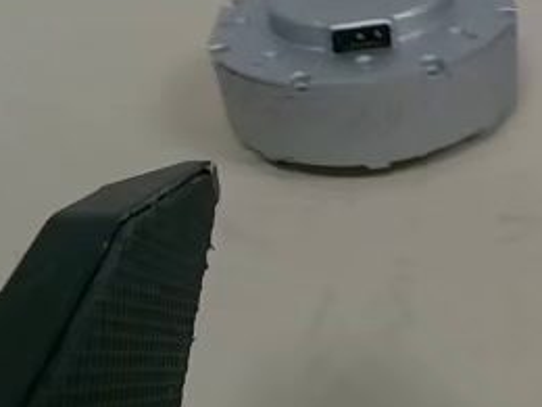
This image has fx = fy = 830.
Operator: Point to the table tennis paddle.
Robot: I can't tell, because I don't see any table tennis paddle.
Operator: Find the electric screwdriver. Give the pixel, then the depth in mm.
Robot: I can't spot any electric screwdriver.
